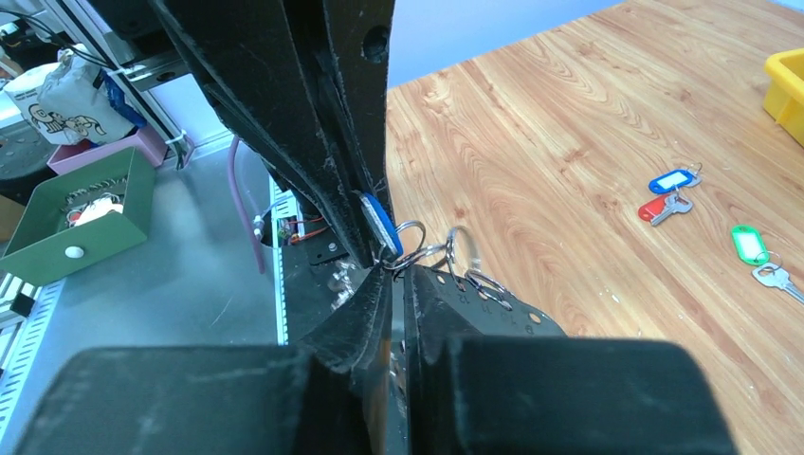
Moving the green-tagged key at (752, 251) away from the photo's centre by pulling: which side is the puller on, left or right? Answer in JSON.
Answer:
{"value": "right"}
Should someone who says the red-tagged key at (651, 209) appears right of the gripper in the wrist camera view be corrected? Answer in JSON.
Answer:
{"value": "no"}
If something struck the green-tagged key at (752, 251) on its right as seen in the photo, would the green-tagged key at (752, 251) move toward the middle or the edge of the frame? Answer in JSON.
Answer:
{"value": "the middle"}
